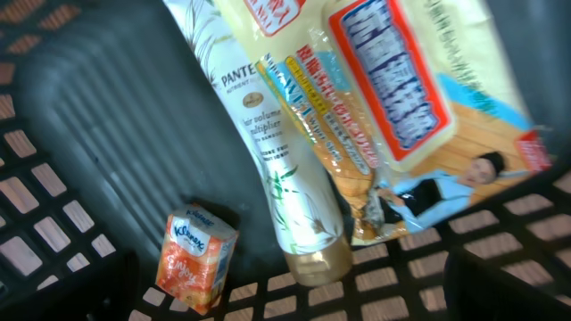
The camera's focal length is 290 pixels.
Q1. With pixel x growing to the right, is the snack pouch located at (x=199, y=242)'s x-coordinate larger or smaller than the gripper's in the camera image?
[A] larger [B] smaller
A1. B

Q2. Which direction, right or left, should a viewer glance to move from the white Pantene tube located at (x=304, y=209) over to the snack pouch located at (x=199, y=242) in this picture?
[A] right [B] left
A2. B

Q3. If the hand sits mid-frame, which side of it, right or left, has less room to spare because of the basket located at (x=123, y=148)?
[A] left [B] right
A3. A

